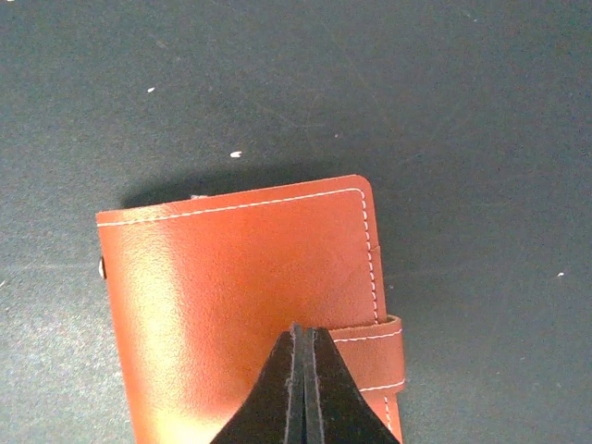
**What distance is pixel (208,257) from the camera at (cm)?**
Around 9.5 cm.

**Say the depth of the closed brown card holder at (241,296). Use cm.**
Close to 9.6 cm.

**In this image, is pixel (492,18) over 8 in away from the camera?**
Nope.

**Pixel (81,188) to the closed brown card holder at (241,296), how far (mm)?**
Around 62 mm, point to point.

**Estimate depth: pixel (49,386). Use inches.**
Roughly 4.6 in from the viewpoint.

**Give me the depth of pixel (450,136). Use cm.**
Roughly 11.8 cm.

